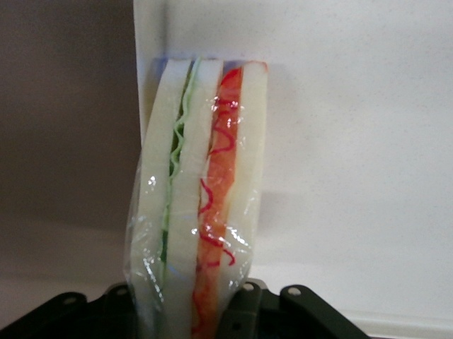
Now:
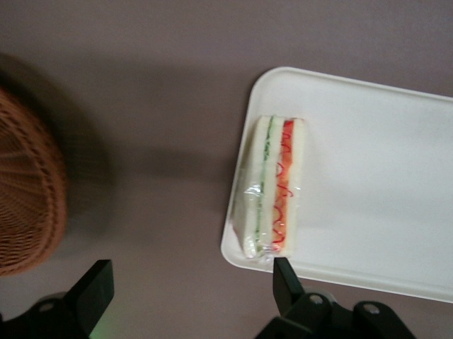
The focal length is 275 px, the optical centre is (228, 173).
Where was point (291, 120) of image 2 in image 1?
[239, 67]
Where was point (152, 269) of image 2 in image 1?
hidden
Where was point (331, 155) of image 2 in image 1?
[330, 142]
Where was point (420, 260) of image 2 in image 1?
out of view
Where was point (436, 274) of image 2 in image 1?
out of view
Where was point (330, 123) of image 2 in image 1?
[328, 70]
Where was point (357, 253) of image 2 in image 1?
[373, 295]
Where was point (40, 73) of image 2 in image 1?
out of view
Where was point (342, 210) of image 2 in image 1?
[349, 236]
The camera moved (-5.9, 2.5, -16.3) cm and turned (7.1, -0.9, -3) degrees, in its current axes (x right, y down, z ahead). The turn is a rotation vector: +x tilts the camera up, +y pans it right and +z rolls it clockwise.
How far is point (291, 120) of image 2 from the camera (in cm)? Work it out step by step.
Same point in image 1: (239, 67)
Lens distortion: small
With the camera's turn undone = (239, 67) rotated by (-7.1, 0.9, 3) degrees = (247, 105)
Shift in x = 247 - 291 = -44 px
Pixels from centre = 247 - 228 = 19 px
Depth = (focal length × move right - pixels from centre × move ahead) / shift = (275 × (-5.9) - 19 × (-16.3)) / (-44) = (-1622.5 - (-309.7)) / (-44) = -1312.8 / (-44) = 29.8 cm
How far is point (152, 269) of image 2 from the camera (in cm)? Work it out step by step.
Same point in image 1: hidden, so can't triangulate
Depth ≈ 41.1 cm
